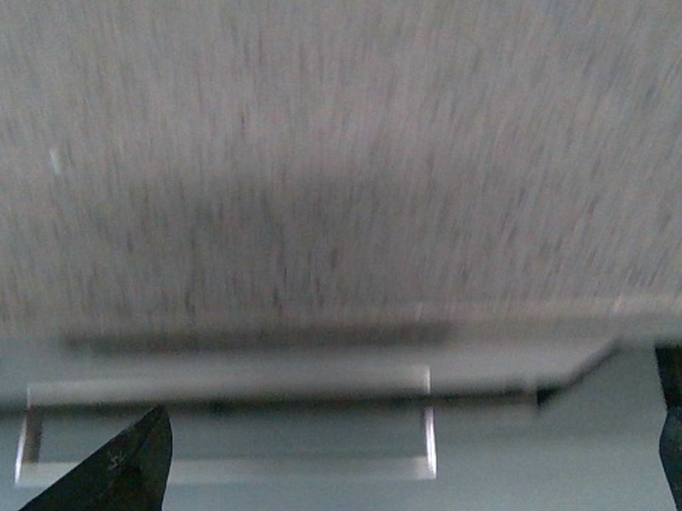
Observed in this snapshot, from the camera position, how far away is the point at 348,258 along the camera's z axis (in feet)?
0.640

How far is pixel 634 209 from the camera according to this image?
196mm

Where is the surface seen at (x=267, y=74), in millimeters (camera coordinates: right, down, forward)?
(-27, -67, 226)

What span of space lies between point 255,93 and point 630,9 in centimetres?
14.6

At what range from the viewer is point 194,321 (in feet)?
0.626

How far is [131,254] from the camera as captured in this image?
20.1 centimetres

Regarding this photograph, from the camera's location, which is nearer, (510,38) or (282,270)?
(282,270)

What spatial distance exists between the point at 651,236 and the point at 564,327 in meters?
0.042

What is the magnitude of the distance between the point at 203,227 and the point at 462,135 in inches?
3.74

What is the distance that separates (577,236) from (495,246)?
1.07 inches

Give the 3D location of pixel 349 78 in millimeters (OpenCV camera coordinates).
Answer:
(3, -65, 223)

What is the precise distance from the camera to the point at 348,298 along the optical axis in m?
0.190

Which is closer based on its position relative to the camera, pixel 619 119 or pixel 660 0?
pixel 619 119

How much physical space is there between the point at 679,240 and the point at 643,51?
7.6cm

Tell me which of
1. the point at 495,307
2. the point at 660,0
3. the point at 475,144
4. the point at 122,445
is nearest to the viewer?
the point at 122,445

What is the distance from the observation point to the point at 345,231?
0.199 m

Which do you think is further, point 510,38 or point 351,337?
point 510,38

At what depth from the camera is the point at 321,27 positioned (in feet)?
0.766

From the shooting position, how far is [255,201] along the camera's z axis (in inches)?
8.09

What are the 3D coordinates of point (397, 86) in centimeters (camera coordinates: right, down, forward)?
(2.1, -6.1, 22.0)

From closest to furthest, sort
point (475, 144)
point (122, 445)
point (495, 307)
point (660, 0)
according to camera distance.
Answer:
point (122, 445), point (495, 307), point (475, 144), point (660, 0)

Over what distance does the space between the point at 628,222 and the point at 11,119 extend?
22.3 centimetres

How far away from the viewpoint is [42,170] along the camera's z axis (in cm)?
21.6
